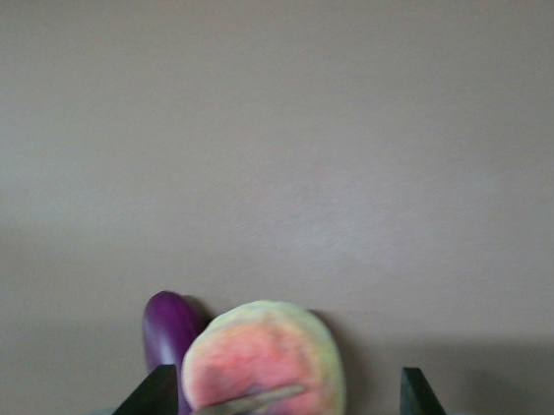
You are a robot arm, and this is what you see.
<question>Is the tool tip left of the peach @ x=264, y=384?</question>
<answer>No</answer>
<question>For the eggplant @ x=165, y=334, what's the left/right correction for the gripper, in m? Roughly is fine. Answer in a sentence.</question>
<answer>Seen from the wrist camera, the eggplant @ x=165, y=334 is offset from the fingertips by 0.07 m left.</answer>
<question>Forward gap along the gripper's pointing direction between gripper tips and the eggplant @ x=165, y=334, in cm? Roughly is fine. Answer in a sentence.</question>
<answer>The forward offset of the eggplant @ x=165, y=334 from the gripper's fingertips along the gripper's axis is 5 cm.</answer>
